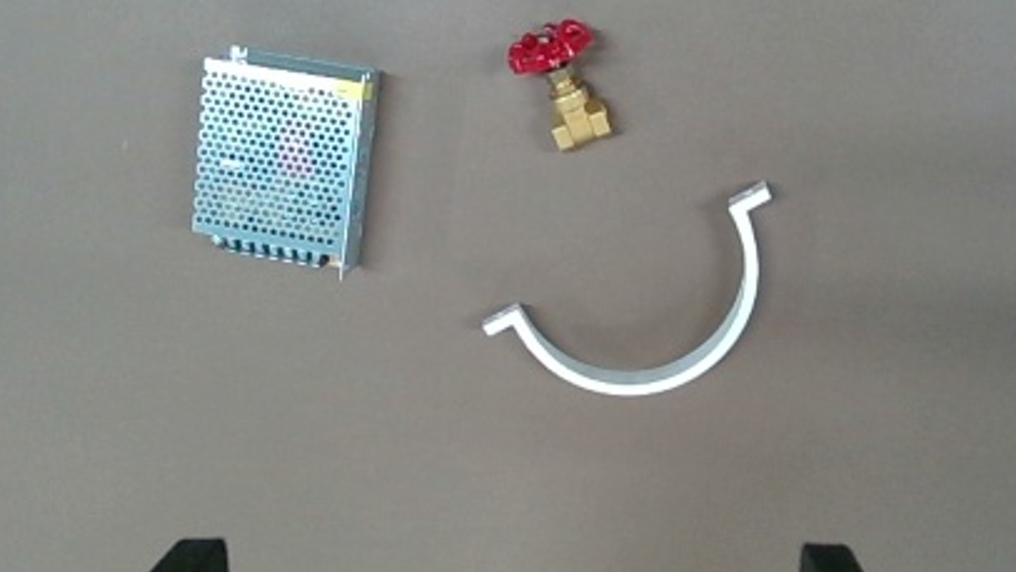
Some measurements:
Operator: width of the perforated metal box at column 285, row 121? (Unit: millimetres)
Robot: 106mm.
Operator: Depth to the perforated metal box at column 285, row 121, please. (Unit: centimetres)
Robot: 58.9cm.
